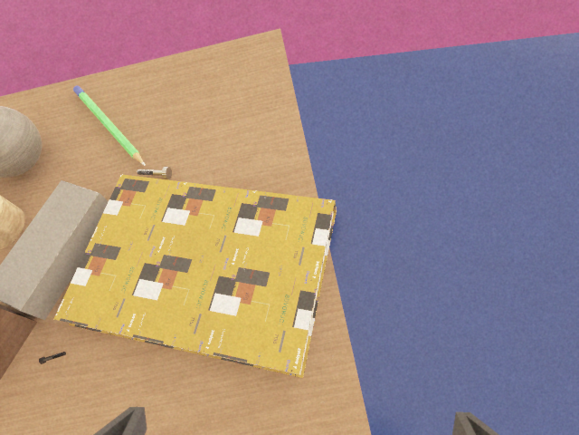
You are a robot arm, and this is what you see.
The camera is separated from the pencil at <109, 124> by 0.427 m.
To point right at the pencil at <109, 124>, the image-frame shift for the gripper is up.
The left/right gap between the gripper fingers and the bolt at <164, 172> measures 0.119 m to the left.
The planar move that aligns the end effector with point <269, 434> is 0.018 m to the left and 0.148 m down.
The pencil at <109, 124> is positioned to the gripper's left.
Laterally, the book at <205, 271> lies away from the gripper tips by 0.068 m to the left.
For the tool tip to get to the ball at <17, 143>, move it 0.251 m to the left, 0.020 m up and 0.302 m forward.
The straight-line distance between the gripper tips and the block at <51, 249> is 0.310 m.
